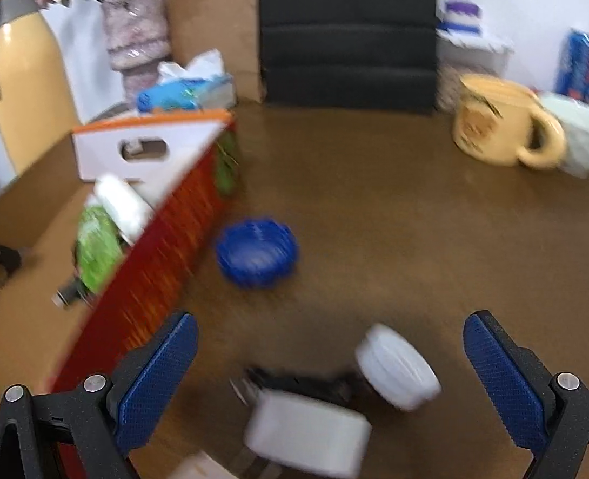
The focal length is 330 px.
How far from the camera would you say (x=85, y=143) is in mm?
326

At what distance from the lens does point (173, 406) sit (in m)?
0.16

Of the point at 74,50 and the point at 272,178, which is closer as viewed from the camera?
the point at 272,178

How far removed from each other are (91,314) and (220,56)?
1.598 feet

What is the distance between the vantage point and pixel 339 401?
143 mm

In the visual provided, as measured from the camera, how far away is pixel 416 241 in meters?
0.24

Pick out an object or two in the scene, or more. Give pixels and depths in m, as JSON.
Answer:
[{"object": "yellow mug", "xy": [504, 127], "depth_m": 0.282}, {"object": "pale cup", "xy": [585, 141], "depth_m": 0.241}, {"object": "white round lid", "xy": [396, 365], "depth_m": 0.131}, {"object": "box", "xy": [142, 276], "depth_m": 0.166}, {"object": "blue round lid", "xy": [256, 252], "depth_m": 0.226}, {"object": "white charger block", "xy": [307, 433], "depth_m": 0.104}]

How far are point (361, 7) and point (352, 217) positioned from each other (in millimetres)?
305

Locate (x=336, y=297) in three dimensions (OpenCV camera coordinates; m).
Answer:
(0.026, 0.037, 0.207)

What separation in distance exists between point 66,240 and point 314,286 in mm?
252

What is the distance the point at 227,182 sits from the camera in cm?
27.9

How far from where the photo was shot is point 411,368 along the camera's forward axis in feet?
0.42

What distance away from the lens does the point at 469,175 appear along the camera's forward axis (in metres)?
0.30

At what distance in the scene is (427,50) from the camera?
1.197ft

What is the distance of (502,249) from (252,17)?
0.48 m

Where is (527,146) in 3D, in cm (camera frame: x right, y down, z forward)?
(26.2, -10.2, 29.9)

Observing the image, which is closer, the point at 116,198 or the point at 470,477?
the point at 470,477
